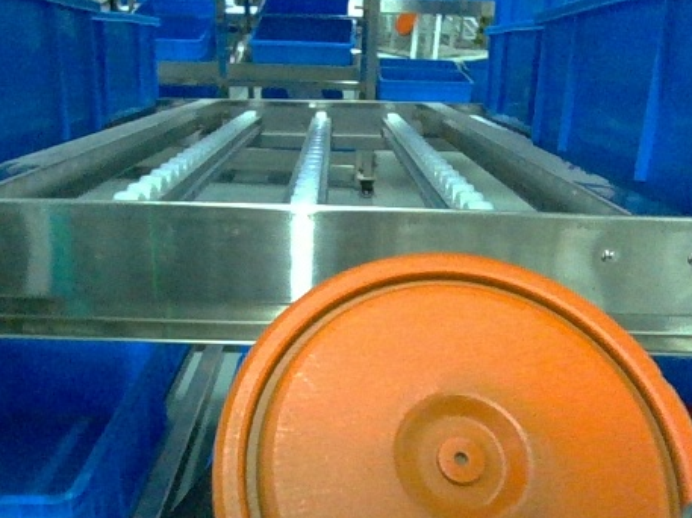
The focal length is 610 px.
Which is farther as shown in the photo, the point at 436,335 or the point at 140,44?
the point at 140,44

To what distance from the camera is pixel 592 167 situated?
2.105ft

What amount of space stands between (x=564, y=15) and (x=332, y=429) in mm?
735

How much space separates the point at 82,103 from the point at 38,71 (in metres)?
0.12

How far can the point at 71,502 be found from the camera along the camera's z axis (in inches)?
25.58

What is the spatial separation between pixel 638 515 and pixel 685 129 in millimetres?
473

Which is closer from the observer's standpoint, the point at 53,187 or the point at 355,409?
the point at 355,409

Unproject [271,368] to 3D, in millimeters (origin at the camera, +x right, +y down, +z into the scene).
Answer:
(-8, 12, 64)

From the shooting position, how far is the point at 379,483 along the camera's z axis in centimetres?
6.3

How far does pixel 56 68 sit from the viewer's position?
0.69 metres

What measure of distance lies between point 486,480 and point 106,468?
795 mm

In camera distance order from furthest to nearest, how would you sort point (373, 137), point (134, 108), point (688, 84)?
point (373, 137), point (134, 108), point (688, 84)

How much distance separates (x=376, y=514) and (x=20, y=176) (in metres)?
0.49

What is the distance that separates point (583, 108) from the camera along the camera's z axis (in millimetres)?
668

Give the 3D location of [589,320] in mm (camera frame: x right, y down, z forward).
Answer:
(27, 7, 67)

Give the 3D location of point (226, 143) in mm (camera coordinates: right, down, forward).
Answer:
(-171, -165, 879)

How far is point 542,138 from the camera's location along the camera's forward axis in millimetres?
784

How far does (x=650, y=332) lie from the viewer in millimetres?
423

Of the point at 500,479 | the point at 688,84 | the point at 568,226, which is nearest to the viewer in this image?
the point at 500,479

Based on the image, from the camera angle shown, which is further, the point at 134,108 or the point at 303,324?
the point at 134,108

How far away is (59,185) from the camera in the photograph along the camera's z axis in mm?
542

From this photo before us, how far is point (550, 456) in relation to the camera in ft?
0.21
